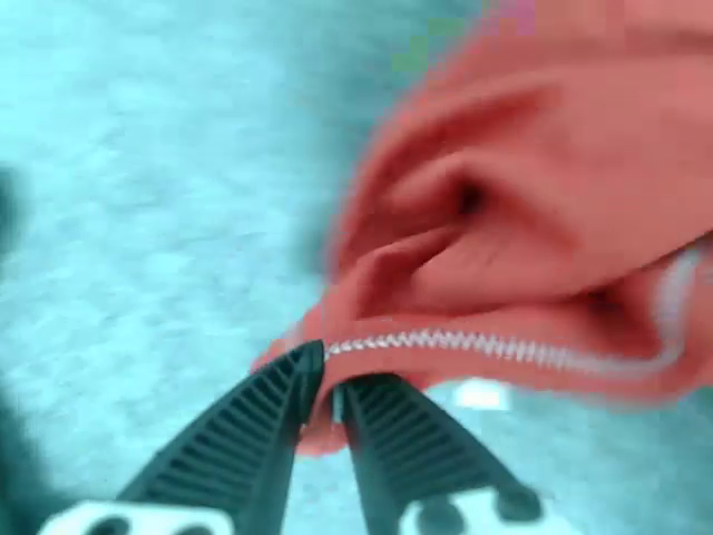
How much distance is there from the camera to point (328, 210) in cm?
17.1

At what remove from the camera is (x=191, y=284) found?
0.181 metres

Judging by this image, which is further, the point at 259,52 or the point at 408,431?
the point at 259,52

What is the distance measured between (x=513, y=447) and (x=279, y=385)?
0.126 m

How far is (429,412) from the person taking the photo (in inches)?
4.00

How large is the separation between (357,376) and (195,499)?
4.6cm

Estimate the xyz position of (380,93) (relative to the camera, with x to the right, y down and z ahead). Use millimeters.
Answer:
(10, -53, 160)

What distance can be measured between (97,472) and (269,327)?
106 mm

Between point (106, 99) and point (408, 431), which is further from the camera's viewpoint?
point (106, 99)

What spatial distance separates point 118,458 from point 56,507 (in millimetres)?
42

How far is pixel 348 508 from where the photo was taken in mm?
219

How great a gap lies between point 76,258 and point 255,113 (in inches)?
3.32

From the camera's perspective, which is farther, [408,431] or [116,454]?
[116,454]

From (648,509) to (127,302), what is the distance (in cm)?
22.2

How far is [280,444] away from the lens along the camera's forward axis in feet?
0.324

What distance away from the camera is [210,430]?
0.096m

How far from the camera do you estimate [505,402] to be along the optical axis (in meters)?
0.193

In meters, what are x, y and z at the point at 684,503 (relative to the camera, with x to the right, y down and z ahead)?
(0.137, 0.097, 0.204)

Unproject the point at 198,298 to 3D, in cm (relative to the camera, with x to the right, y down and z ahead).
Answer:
(-5.3, 1.3, 18.3)

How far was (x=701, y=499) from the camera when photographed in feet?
0.668

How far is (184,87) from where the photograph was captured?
161 mm
